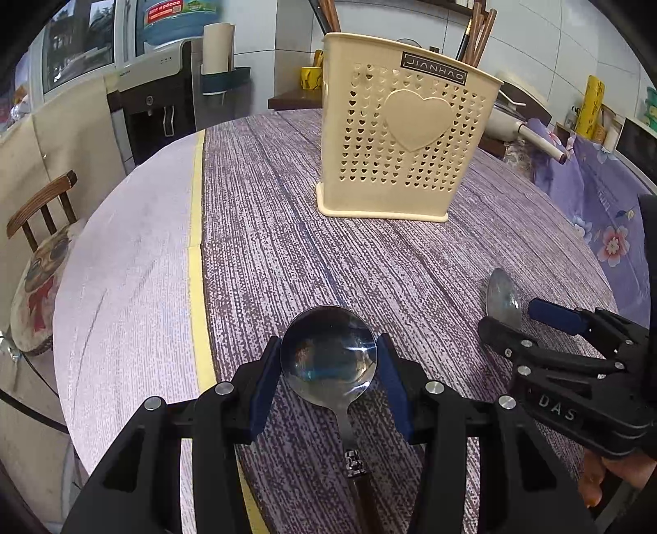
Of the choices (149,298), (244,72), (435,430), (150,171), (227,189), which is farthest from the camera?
(244,72)

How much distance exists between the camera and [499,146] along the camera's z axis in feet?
1.932

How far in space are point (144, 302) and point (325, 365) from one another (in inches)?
5.32

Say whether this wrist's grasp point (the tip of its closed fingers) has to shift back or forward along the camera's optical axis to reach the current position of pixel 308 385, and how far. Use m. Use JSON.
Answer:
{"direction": "back", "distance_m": 0.026}

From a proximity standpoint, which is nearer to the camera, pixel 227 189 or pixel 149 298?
pixel 149 298

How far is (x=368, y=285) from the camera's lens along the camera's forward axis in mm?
170

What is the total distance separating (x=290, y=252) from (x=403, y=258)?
8.6 cm

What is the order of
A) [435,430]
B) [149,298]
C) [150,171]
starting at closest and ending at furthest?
[435,430], [149,298], [150,171]

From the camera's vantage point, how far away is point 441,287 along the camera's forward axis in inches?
6.86

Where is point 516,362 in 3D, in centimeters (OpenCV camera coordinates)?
(10.0, 4.6, 10.2)

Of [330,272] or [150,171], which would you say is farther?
[150,171]

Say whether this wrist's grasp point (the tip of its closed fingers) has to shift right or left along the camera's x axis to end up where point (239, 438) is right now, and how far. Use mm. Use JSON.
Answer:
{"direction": "left", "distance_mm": 27}

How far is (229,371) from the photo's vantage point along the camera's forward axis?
12.2 centimetres

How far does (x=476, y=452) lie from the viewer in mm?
96

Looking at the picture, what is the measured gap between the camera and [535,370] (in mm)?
80

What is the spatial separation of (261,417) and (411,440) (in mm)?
49

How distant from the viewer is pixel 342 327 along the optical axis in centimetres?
11.1

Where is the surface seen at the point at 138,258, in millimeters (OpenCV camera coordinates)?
(-160, -15, 167)

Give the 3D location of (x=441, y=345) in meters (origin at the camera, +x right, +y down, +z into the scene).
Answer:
(0.070, 0.043, 0.142)

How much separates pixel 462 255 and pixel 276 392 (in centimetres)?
18.4

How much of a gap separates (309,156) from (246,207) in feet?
0.439

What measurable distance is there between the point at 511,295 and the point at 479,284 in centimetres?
3.4

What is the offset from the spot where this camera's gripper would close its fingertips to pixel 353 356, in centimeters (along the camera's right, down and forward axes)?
(1.1, 0.1, -2.3)

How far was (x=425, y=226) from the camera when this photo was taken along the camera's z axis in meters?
0.222

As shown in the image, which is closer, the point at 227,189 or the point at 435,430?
the point at 435,430

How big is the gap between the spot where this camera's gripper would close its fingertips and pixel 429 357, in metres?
0.062

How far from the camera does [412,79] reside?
0.413ft
